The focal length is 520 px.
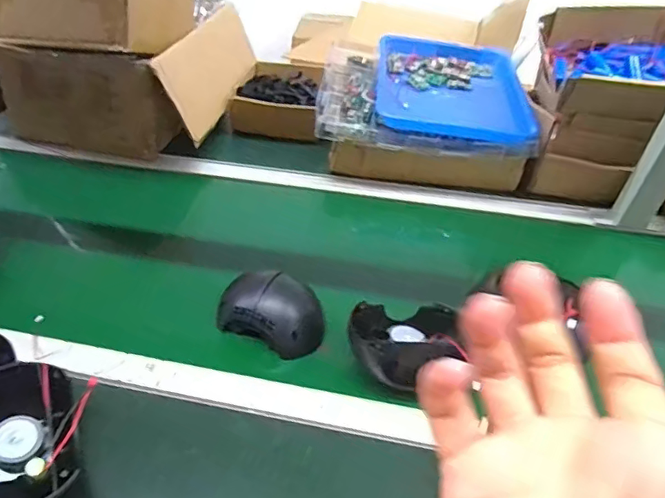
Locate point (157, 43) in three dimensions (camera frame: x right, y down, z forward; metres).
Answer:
(-0.276, -0.321, 0.796)

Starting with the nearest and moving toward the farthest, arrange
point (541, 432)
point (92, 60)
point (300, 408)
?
point (541, 432) → point (300, 408) → point (92, 60)

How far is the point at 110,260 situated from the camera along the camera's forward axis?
0.883 meters

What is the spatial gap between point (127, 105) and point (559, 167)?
697 mm

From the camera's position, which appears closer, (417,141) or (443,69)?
(417,141)

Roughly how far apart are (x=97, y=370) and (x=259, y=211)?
1.833 feet

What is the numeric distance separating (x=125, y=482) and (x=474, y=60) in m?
1.019

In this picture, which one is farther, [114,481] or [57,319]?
[57,319]

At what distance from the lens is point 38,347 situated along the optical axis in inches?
20.75

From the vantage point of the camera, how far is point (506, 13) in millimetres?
1503

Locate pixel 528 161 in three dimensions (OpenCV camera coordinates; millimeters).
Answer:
(304, -137, 907)

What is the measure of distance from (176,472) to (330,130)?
1.940 ft

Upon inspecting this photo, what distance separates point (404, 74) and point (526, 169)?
0.286 meters

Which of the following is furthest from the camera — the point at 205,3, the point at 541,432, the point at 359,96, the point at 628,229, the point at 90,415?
the point at 205,3

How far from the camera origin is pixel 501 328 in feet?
0.676

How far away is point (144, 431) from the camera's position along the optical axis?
1.572 feet

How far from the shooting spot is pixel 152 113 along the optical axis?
2.791 feet

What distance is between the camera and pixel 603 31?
0.956 m

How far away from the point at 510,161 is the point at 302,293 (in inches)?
18.34

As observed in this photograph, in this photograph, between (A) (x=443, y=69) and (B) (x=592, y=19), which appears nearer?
(B) (x=592, y=19)

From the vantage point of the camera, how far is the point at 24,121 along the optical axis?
805 millimetres

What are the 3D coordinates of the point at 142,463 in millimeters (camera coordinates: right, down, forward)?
(-189, 214, 479)

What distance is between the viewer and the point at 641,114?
32.74 inches
